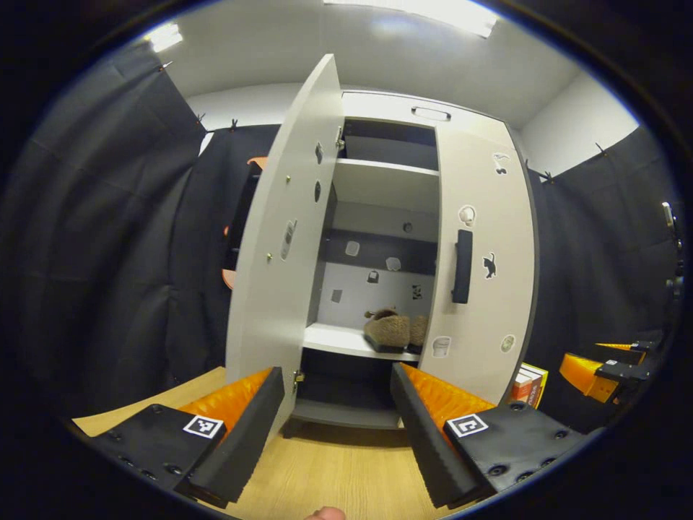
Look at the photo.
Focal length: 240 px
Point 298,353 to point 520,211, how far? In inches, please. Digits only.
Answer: 23.6
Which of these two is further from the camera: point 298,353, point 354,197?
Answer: point 354,197
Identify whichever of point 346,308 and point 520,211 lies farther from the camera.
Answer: point 346,308
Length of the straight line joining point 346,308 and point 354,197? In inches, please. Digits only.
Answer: 16.2
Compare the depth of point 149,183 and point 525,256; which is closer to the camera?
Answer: point 525,256
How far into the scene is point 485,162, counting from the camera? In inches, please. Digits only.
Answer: 17.2
